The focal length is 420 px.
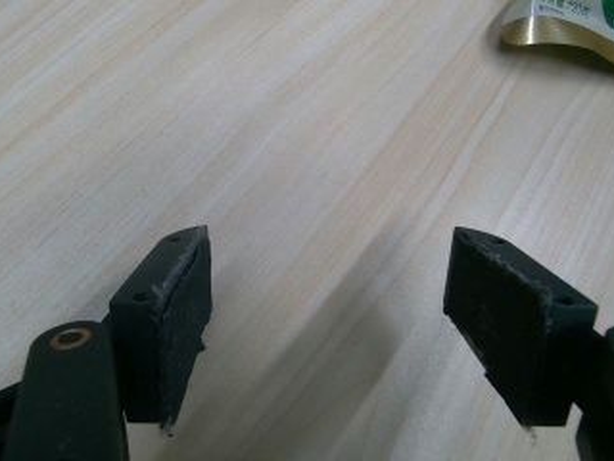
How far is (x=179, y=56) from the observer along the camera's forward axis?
0.449 feet

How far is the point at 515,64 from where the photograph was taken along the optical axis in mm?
165

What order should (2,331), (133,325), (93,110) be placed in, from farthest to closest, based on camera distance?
(93,110)
(2,331)
(133,325)

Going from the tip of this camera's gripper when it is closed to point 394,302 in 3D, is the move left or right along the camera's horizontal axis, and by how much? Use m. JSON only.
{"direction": "right", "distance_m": 0.019}

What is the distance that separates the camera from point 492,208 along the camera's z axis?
0.14m

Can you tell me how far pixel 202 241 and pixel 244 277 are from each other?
0.03 m

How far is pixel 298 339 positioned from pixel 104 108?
0.09 m

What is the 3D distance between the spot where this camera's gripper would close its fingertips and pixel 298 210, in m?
0.02

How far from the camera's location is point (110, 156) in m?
0.12

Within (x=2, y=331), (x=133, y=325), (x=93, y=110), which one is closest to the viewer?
(x=133, y=325)

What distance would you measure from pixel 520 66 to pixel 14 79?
18.0cm

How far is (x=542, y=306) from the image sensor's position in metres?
0.07

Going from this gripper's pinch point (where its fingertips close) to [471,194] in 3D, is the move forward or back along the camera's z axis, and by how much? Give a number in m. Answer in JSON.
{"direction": "forward", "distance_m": 0.028}

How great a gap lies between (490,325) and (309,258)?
0.06 m

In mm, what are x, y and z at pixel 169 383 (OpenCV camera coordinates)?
(-22, 25, 67)

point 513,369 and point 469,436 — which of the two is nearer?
point 513,369

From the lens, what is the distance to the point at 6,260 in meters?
0.11

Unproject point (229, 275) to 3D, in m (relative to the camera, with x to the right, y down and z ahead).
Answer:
(-0.022, 0.013, 0.117)

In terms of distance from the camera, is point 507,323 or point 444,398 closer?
point 507,323

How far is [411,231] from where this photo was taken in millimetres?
133

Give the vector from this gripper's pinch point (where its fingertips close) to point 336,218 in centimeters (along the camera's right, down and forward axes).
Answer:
(0.3, -1.0, 1.6)

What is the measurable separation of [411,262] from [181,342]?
7.9 cm

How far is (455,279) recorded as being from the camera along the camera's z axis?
9.5 cm

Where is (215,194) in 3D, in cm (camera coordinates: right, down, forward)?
(-2.8, -1.1, 12.4)

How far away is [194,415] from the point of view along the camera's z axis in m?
0.10

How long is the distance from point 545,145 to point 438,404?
0.334 feet

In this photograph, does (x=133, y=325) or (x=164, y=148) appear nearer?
(x=133, y=325)
